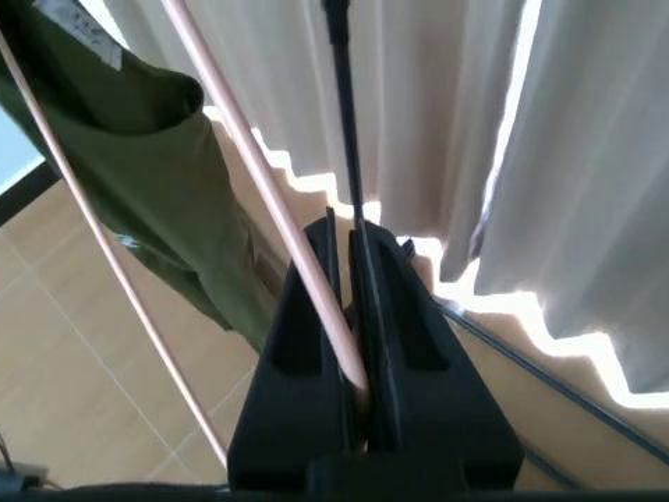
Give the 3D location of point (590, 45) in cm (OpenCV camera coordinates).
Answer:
(28.4, -22.9, 51.4)

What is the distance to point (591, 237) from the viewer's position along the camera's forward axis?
2.554 feet

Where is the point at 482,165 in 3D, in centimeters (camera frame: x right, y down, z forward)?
(25.0, -14.5, 78.0)

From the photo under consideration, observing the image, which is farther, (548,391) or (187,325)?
(187,325)

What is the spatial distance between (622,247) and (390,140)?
0.43m

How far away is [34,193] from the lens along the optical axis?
1.57m

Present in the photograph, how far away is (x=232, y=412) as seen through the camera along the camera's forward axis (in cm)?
109.4

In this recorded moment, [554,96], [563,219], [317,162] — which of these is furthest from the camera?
[317,162]

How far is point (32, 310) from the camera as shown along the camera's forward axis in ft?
4.37

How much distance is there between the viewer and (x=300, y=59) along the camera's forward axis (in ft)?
2.85

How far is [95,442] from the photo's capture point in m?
1.11

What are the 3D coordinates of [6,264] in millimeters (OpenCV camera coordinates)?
(-1091, 44, 1439)

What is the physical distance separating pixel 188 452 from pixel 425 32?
101.2 centimetres

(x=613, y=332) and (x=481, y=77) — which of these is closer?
(x=481, y=77)

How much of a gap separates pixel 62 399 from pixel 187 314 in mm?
403

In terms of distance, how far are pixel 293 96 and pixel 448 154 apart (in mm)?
367

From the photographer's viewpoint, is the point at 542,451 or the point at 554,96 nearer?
the point at 554,96

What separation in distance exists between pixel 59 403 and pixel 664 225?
1386 millimetres

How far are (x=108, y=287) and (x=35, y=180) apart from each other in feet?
1.87

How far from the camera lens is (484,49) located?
58.9 centimetres

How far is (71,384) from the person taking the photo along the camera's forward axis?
119.7cm

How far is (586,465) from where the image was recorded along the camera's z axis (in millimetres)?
923

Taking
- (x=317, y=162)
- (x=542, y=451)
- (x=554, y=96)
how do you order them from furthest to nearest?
(x=317, y=162) → (x=542, y=451) → (x=554, y=96)
